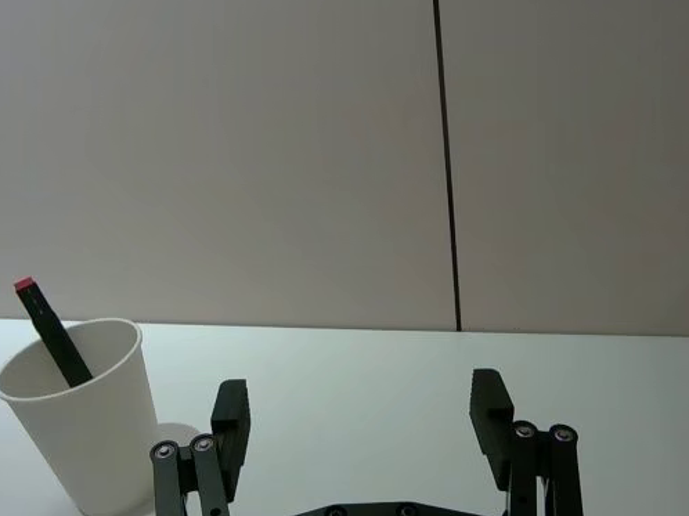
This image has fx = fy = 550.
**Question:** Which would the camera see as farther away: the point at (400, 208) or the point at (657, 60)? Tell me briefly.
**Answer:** That's the point at (400, 208).

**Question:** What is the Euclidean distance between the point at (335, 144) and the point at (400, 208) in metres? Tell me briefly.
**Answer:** That's roughly 0.078 metres.

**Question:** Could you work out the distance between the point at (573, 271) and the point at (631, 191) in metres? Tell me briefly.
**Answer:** Just about 0.082 metres.

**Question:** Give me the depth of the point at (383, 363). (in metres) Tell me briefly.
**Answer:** Approximately 0.491 metres.

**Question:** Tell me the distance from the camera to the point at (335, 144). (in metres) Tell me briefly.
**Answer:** Around 0.458 metres.

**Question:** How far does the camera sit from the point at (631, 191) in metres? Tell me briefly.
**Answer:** Looks like 0.413 metres.

